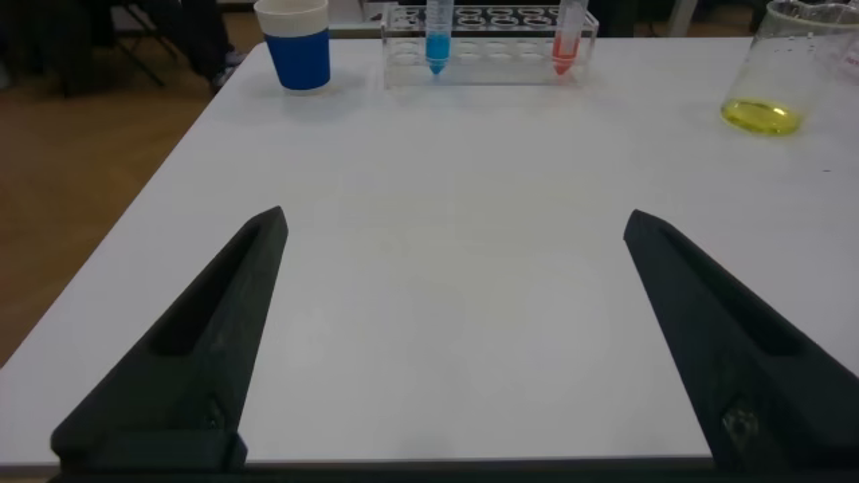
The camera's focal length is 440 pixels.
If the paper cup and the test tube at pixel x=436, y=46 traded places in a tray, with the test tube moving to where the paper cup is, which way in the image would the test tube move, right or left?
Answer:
left
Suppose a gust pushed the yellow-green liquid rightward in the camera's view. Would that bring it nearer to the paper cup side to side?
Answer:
no
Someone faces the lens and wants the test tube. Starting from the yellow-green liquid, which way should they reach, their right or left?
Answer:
right
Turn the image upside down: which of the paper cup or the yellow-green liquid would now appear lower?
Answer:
the paper cup
